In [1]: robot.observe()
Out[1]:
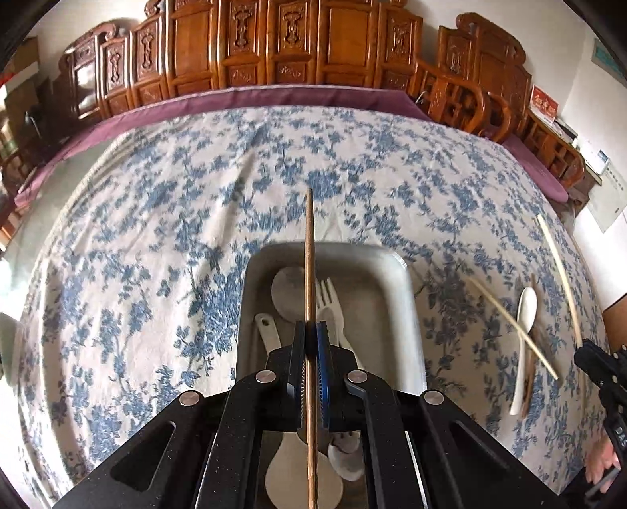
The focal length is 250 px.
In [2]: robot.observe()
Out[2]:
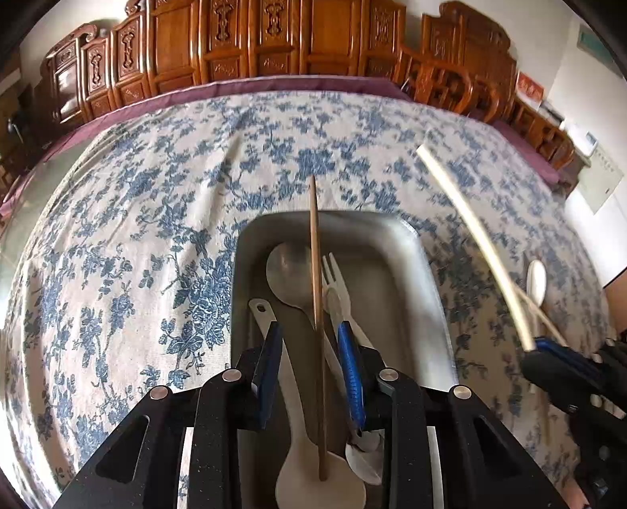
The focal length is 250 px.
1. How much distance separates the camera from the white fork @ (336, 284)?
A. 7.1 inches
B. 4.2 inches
A
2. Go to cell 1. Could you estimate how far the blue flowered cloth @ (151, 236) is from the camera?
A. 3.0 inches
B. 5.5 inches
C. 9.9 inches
C
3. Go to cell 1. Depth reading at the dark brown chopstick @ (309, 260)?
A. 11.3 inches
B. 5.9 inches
B
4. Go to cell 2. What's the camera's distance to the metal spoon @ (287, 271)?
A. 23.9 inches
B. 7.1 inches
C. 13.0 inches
B
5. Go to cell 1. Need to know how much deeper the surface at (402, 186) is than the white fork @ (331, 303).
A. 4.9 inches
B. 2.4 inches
A
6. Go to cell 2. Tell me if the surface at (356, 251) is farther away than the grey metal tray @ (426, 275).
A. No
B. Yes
B
